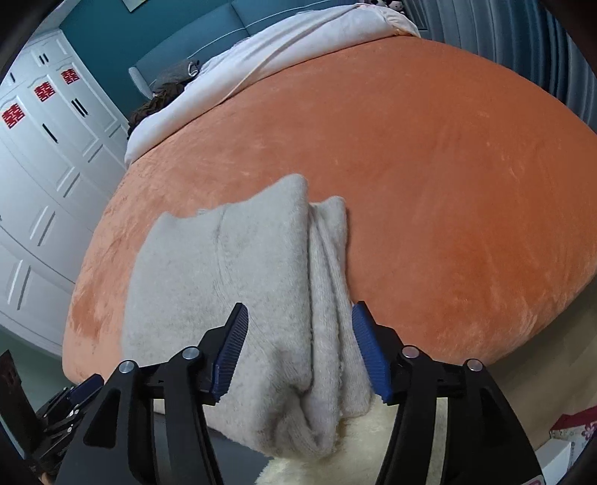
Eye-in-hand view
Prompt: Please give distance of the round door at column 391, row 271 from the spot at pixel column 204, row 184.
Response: no round door in view

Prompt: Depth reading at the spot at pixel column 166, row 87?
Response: 90.9cm

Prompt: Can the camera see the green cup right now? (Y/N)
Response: N

